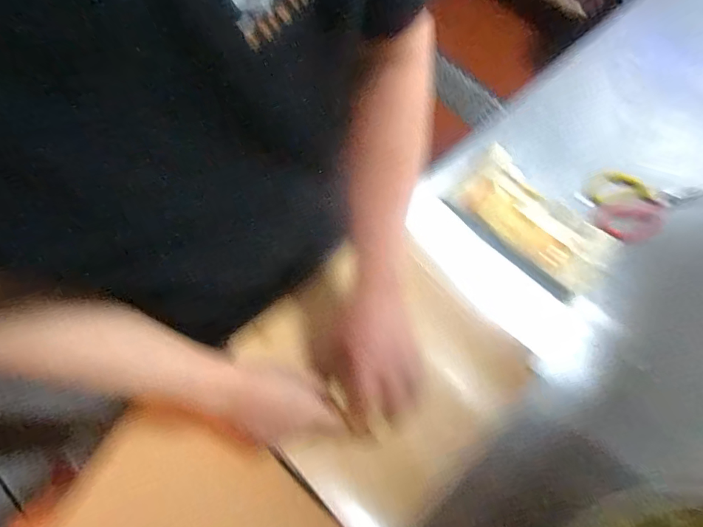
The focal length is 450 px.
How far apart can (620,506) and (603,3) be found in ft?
5.193

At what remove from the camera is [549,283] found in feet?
2.127

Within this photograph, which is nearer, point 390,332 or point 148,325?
point 148,325

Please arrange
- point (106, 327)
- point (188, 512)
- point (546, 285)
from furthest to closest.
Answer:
point (546, 285)
point (188, 512)
point (106, 327)

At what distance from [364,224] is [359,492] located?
1.070ft

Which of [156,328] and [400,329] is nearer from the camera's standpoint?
[156,328]

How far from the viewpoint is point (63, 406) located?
3.563 ft

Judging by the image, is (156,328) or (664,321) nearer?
(156,328)

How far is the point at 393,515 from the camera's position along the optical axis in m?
0.544

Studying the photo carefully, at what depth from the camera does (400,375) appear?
522 millimetres

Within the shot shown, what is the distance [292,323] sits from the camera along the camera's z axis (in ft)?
2.055

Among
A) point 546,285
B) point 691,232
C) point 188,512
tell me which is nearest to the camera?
point 188,512

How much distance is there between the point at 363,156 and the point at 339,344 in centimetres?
23.8

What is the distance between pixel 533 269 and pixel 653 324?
0.481 meters

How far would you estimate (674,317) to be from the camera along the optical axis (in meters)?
0.907

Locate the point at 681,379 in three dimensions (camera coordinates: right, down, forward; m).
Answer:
(0.637, 0.224, 0.866)

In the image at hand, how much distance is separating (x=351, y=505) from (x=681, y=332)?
2.477 feet

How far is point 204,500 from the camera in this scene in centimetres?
60.0

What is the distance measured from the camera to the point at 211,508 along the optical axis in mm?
602

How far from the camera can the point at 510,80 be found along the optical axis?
198.1cm

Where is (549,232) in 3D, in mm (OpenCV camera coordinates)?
(284, -45, 643)

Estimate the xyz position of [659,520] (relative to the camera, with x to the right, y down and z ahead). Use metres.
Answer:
(0.346, 0.290, 0.506)

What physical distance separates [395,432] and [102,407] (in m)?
0.905
